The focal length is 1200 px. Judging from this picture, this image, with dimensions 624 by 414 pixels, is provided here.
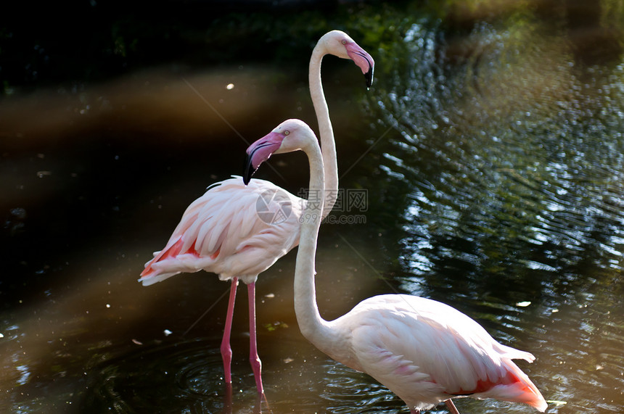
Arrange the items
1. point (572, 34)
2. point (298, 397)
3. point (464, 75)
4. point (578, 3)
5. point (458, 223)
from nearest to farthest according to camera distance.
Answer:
1. point (298, 397)
2. point (458, 223)
3. point (464, 75)
4. point (572, 34)
5. point (578, 3)

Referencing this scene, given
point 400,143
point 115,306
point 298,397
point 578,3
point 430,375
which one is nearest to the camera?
point 430,375

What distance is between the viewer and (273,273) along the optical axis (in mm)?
10148

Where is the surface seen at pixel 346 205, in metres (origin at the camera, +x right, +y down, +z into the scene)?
(0.36, -0.01, 12.40)

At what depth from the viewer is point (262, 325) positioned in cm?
891

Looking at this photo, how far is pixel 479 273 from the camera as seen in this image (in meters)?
9.78

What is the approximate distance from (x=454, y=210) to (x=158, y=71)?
853cm

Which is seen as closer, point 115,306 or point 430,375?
point 430,375

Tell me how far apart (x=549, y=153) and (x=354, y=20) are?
11313 mm

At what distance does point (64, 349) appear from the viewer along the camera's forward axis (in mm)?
8094

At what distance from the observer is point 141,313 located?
29.2 ft

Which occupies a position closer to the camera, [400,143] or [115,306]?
[115,306]

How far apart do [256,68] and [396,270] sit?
9.82 m

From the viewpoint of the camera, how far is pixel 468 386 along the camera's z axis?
6285mm

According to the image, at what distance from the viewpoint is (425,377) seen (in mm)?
6297

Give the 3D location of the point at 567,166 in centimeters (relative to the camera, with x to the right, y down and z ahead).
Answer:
(273, -44, 1285)

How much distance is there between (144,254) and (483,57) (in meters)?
10.3

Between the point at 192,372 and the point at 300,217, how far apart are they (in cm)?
125

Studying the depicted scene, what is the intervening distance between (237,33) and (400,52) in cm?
375

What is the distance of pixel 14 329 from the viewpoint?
838cm

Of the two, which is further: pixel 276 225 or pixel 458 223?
pixel 458 223

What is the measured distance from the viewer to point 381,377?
6.44 m

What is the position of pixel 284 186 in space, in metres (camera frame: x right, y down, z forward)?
(-0.29, -0.21, 12.51)
